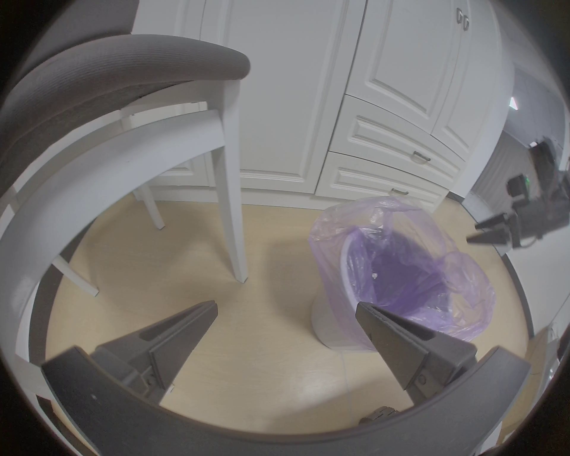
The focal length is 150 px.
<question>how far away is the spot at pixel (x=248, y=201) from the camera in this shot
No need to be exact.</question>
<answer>around 607 mm</answer>
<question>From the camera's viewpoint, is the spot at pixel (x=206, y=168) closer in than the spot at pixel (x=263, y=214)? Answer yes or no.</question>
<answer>yes</answer>
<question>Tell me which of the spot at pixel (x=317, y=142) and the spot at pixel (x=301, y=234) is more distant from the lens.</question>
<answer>the spot at pixel (x=301, y=234)</answer>
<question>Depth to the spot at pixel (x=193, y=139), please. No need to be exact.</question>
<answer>around 109 mm</answer>
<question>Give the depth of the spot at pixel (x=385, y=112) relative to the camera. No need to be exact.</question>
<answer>around 352 mm</answer>
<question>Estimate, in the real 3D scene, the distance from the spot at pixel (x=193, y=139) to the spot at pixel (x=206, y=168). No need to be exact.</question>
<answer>around 435 mm</answer>
